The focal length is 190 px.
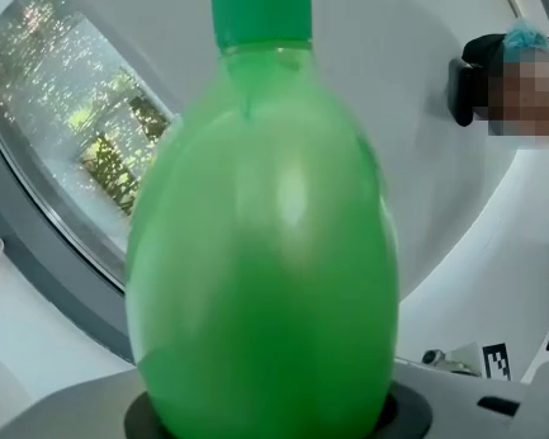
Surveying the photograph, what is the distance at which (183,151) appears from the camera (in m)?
0.058

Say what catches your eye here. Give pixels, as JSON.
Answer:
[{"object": "bottle", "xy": [260, 265]}]

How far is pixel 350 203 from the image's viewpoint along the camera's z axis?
1.98 inches

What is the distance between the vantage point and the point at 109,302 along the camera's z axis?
0.207 m

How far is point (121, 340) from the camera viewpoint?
189mm
